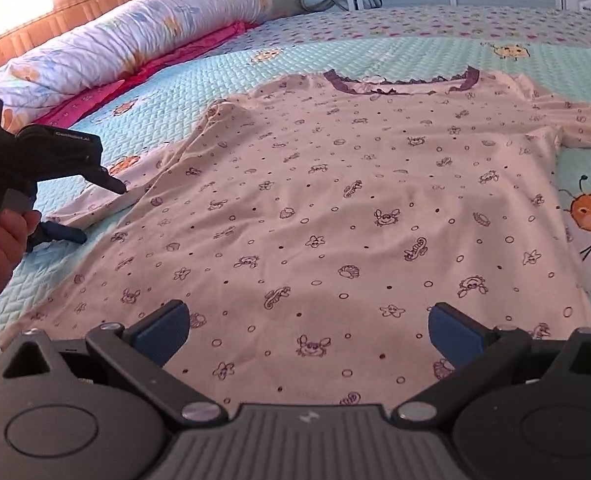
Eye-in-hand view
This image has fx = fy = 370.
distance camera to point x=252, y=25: 136 cm
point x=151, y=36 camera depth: 99 cm
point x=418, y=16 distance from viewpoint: 97 cm
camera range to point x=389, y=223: 26 cm
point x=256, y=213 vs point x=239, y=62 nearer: Point x=256, y=213
